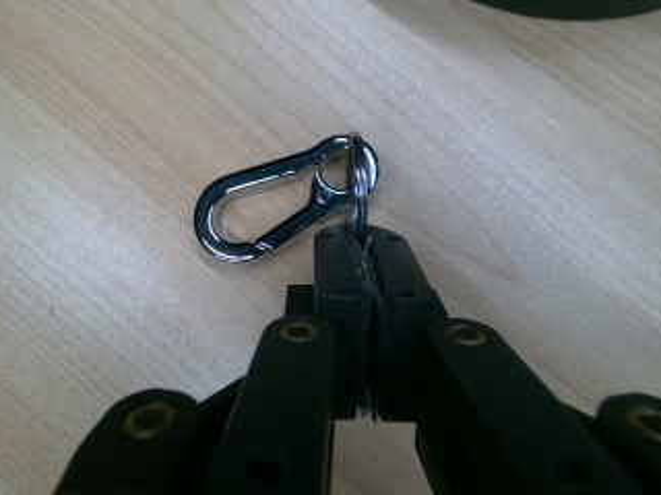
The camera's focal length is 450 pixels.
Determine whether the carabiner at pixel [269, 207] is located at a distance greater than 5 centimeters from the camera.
yes

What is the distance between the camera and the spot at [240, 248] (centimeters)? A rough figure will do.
11 centimeters from the camera.

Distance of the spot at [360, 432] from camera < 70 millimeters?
no

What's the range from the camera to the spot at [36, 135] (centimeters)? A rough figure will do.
That's 12 centimeters.

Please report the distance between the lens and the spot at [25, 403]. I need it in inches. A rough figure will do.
Estimated at 4 inches.

